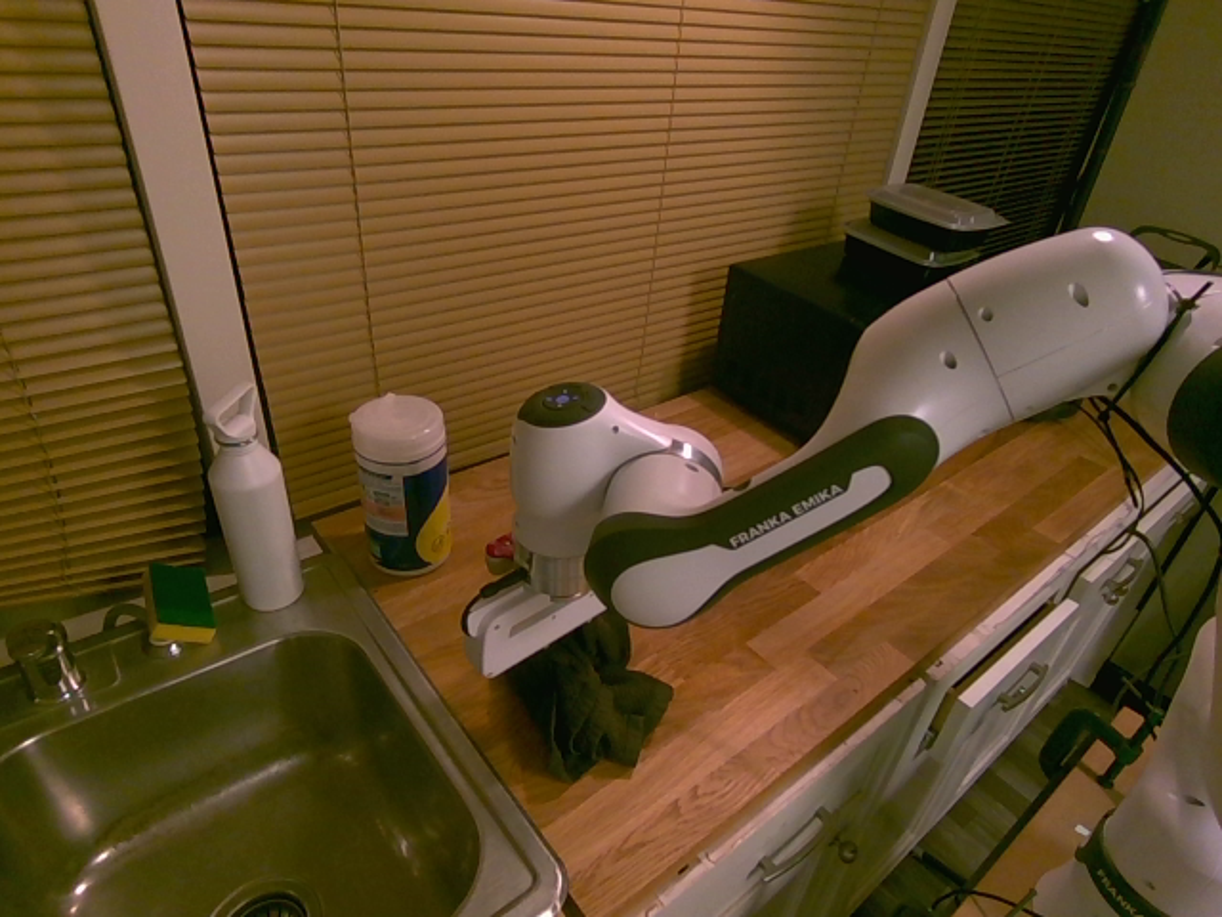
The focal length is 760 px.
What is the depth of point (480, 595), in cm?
65.0
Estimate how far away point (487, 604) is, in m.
0.66
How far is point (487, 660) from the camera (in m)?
0.67
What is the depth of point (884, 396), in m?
0.49
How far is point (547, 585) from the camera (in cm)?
66.5
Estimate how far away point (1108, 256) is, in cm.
45.9
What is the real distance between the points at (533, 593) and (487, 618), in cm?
4.6
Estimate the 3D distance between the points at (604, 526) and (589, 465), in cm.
5.8
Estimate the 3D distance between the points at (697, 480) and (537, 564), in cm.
16.5
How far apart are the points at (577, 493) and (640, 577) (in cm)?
10.5
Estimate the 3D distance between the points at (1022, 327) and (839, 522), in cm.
16.5
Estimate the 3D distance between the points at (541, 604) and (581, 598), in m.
0.05
